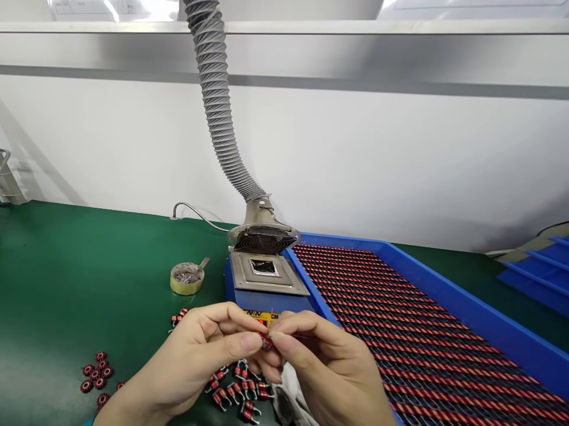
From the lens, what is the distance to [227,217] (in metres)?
0.80

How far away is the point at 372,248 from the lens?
86.6 centimetres

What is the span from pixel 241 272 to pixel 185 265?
154 mm

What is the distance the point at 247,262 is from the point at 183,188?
18.54 inches

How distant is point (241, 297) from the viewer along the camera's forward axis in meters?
0.36

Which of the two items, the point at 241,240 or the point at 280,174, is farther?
the point at 280,174

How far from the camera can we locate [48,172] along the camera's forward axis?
0.47 metres

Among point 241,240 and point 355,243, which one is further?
point 355,243

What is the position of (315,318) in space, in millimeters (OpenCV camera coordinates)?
(21, 110, 173)

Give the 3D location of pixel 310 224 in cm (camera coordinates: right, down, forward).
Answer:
(9.4, 6.5, 90.7)

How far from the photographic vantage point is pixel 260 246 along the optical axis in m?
0.50

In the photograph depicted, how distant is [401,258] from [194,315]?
76.9 centimetres

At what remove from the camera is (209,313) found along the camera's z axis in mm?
159

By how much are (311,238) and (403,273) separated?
26.6 centimetres

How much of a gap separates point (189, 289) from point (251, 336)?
0.32 meters

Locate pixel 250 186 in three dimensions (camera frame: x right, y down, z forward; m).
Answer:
(-0.097, -0.110, 0.604)

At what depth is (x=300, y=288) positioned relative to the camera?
0.43m

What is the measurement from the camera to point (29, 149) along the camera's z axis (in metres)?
0.39

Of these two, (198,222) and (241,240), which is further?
(198,222)

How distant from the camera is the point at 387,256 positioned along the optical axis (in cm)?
83.9

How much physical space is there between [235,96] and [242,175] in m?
0.31
